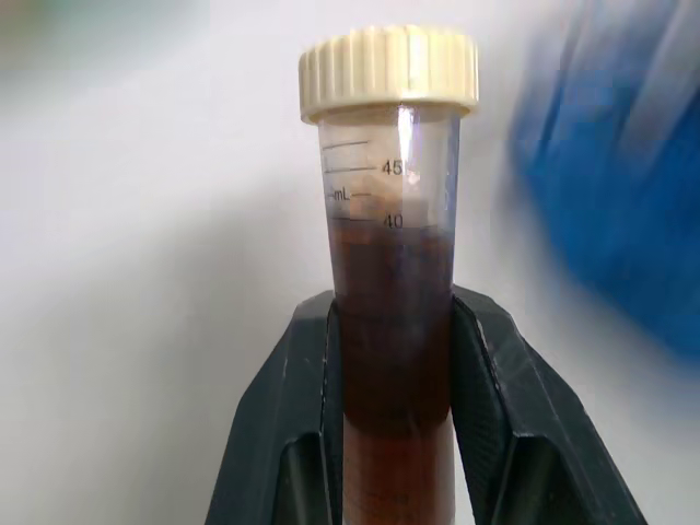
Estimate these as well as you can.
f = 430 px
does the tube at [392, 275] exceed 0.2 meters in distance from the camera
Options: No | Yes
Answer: No
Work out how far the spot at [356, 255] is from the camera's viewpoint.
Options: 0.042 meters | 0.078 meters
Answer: 0.078 meters
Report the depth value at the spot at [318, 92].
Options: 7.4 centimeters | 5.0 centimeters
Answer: 7.4 centimeters
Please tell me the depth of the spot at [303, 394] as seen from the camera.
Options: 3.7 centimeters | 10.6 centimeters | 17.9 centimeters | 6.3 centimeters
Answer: 6.3 centimeters
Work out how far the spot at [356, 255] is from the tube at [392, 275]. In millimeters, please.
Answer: 7 millimeters
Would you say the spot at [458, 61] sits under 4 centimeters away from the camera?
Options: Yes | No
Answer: No
